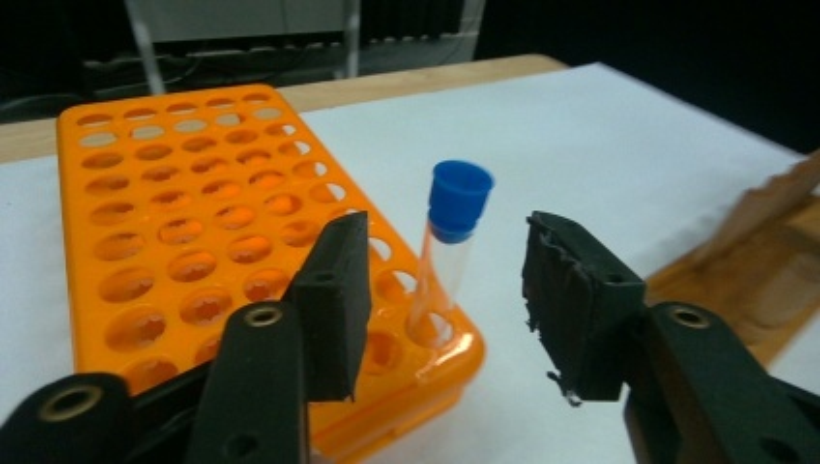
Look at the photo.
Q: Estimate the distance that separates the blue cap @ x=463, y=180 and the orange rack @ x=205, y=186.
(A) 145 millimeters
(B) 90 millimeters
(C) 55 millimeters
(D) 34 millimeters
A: (A) 145 millimeters
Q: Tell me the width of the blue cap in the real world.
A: 15 millimeters
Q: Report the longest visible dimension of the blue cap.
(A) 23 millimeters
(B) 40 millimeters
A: (A) 23 millimeters
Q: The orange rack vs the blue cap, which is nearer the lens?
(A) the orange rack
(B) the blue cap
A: (B) the blue cap
